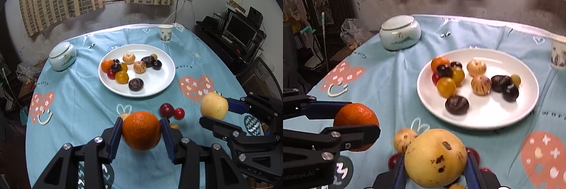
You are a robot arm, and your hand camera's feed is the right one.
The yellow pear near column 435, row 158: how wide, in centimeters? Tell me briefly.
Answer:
The width across the yellow pear near column 435, row 158 works out to 3.7 centimeters.
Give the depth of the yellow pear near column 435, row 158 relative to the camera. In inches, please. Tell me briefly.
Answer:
The yellow pear near column 435, row 158 has a depth from the camera of 3.7 inches.
